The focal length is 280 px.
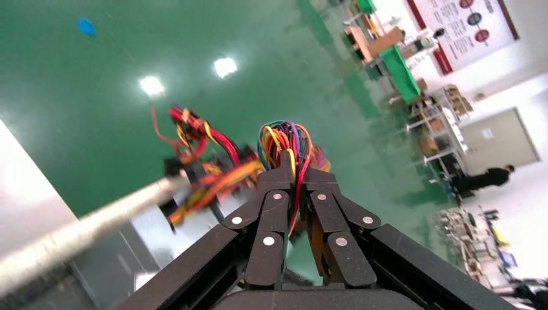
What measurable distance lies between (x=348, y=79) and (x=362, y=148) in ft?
4.175

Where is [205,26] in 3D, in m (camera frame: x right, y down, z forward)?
(-0.520, -0.981, 2.083)

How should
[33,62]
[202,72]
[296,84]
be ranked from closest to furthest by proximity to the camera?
[33,62], [202,72], [296,84]

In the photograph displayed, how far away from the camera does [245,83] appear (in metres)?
2.225

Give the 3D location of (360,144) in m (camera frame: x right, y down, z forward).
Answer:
(1.160, -0.181, 3.874)

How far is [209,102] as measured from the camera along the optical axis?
71.92 inches

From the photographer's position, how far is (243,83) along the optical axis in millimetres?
2204

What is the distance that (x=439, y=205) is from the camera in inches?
244.55

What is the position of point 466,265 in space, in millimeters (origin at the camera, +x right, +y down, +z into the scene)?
(3389, 1907, 4968)

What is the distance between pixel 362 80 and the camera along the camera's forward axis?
5.116 m

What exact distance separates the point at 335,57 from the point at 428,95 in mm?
2603

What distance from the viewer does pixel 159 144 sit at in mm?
1433

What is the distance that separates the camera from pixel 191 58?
1.838m

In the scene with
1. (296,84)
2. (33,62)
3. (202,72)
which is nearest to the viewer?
(33,62)

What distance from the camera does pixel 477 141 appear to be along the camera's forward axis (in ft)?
19.014

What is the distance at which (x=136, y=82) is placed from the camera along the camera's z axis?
4.764ft

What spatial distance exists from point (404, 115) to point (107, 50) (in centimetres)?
590.2

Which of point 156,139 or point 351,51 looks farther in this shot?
point 351,51

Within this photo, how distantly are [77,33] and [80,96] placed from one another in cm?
33.3

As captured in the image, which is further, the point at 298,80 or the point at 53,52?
the point at 298,80

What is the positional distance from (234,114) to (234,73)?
378 mm

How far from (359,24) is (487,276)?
4.982 metres

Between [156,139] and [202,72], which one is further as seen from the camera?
[202,72]
